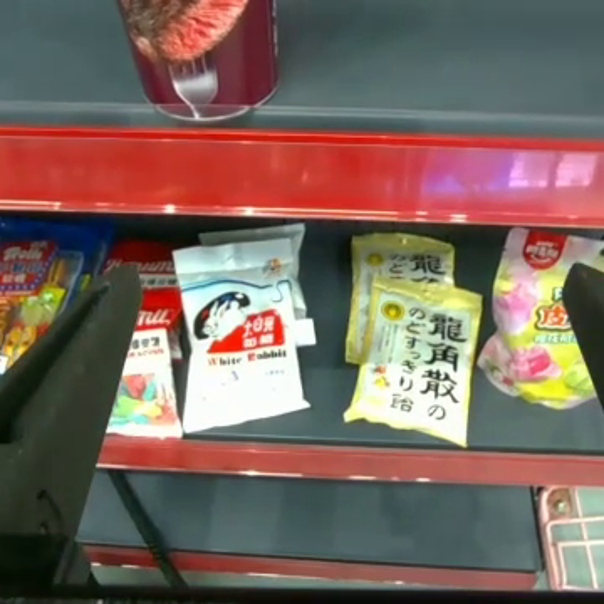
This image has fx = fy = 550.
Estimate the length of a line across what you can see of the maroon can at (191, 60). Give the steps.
Real size ≈ 6.1 cm
Endpoints: (135, 60), (275, 60)
Size in pixels = 275 - 135 = 140 px
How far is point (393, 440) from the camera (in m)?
0.60
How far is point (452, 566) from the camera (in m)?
0.88
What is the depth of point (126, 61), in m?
0.28
